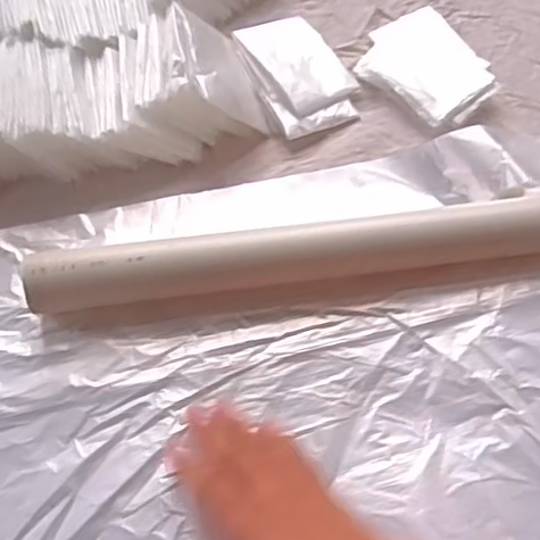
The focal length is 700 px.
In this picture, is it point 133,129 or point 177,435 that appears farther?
point 133,129

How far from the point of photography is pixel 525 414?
0.428 meters

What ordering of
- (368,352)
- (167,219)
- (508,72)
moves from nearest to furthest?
(368,352) < (167,219) < (508,72)

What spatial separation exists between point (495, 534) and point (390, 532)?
0.060m

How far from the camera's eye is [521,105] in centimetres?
54.9

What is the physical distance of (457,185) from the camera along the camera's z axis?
1.625 ft

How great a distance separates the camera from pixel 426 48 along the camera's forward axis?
56.9 centimetres

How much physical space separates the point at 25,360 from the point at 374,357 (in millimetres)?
224

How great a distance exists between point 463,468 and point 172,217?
0.258 m

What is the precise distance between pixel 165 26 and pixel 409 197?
22.4 cm

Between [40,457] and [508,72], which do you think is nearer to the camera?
[40,457]

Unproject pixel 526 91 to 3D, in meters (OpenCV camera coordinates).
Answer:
(0.210, -0.146, 0.554)

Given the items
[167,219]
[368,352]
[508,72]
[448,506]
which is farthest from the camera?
[508,72]

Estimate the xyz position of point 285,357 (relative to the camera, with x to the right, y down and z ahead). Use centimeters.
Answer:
(1.1, 5.6, 45.2)

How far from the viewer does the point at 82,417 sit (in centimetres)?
43.8

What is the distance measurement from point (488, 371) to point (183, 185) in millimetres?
255

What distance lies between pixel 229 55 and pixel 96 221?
0.170 m

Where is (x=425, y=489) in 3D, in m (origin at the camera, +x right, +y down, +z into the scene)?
(0.093, 0.130, 0.412)

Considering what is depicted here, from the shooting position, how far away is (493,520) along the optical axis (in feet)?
1.321

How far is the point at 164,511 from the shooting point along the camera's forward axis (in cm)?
40.9

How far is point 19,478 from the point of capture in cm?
42.2

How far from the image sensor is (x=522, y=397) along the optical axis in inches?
17.04

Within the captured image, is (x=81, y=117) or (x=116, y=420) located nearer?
(x=116, y=420)
